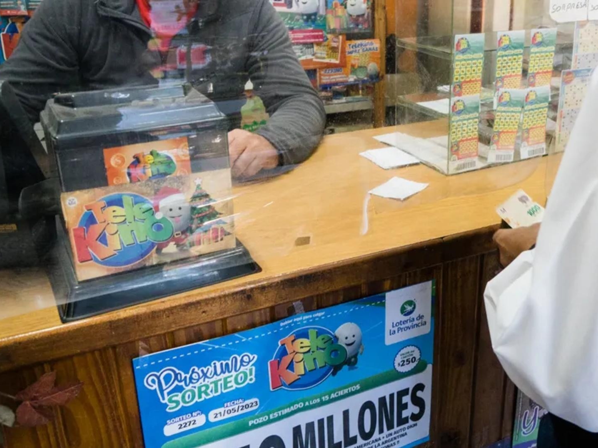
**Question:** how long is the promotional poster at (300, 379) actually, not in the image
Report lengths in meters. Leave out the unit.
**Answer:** 0.43

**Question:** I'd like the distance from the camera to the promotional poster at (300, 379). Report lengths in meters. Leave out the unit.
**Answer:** 1.28

